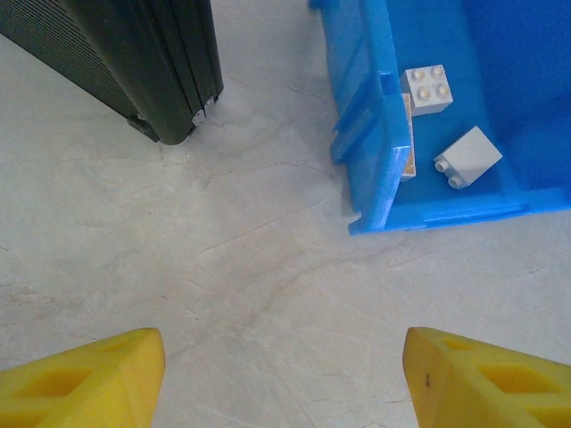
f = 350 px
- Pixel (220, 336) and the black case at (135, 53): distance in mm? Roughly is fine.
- About 187 millimetres.
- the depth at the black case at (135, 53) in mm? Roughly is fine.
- It's roughly 149 millimetres from the lens.
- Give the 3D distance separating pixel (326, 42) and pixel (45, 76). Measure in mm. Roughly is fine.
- approx 226 millimetres
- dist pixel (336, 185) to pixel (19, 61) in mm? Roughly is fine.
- Looks like 266 millimetres.
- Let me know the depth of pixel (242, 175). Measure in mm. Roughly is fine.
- Looks like 270 millimetres.
